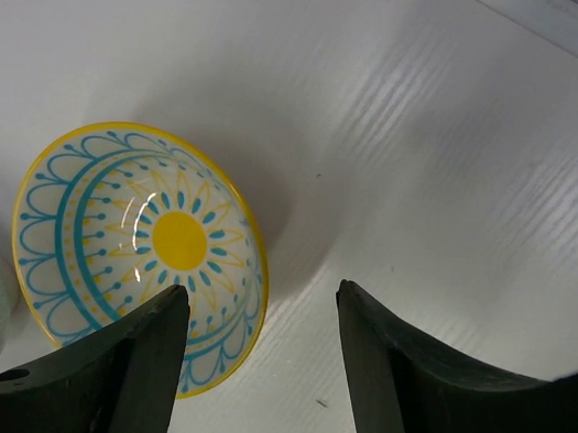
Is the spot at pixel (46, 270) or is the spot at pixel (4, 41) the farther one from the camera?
spot at pixel (4, 41)
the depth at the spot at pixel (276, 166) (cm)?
20.7
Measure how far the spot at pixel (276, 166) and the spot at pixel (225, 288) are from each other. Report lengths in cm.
6.5
